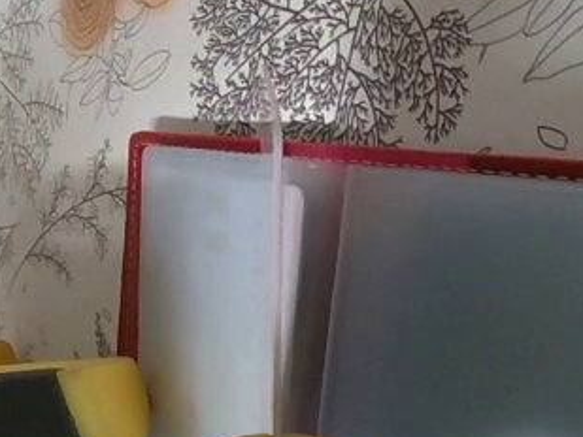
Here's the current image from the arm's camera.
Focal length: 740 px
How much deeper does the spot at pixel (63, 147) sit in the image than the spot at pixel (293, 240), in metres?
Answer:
Around 0.087 meters
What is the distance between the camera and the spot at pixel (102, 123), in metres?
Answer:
Around 0.217 meters
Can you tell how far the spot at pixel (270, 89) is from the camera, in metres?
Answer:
Around 0.162 meters
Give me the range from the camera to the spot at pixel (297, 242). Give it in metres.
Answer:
Around 0.148 meters
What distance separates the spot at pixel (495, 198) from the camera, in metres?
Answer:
Around 0.114 meters
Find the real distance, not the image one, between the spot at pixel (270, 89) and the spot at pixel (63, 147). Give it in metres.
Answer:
Around 0.101 meters
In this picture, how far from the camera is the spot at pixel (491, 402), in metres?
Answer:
Around 0.115 meters
